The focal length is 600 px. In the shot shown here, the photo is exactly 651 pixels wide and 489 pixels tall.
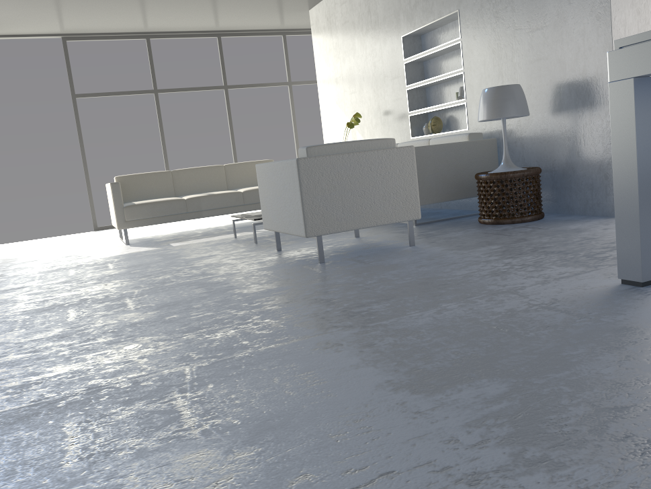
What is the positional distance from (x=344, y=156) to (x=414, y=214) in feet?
1.85

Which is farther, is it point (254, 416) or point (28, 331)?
point (28, 331)

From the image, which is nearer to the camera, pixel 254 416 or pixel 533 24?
pixel 254 416

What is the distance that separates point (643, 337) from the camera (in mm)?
1579

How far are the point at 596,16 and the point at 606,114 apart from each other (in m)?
0.61

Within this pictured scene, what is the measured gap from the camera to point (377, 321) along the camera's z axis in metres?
2.03

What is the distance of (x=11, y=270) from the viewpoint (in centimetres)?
466

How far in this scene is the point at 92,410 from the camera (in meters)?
1.53

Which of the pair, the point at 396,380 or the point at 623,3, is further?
the point at 623,3

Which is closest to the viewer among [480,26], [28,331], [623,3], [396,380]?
[396,380]

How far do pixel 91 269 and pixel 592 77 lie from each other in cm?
360

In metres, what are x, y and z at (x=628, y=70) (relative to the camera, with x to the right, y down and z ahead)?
(1.01, -0.58, 1.98)

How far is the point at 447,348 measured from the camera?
1682 millimetres

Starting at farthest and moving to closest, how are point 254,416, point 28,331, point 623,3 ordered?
1. point 623,3
2. point 28,331
3. point 254,416

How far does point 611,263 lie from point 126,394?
1.98 meters

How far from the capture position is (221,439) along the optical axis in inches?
50.1

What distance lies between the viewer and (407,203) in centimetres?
351

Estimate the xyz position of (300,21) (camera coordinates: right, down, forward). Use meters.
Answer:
(-0.34, -3.07, 8.20)

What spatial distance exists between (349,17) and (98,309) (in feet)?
16.4

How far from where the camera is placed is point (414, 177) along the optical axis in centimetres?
351

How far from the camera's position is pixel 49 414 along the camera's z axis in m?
1.54

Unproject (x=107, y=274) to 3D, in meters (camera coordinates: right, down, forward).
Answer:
(-1.40, 0.19, 3.85)

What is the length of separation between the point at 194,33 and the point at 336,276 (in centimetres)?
630
